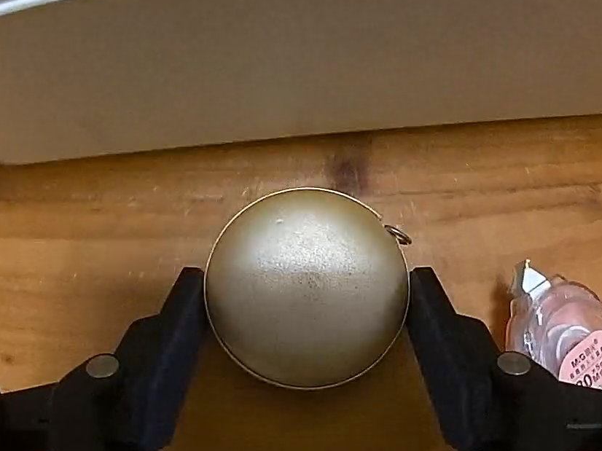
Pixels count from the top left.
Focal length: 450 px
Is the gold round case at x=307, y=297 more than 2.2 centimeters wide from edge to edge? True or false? True
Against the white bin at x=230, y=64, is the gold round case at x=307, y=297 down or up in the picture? Down
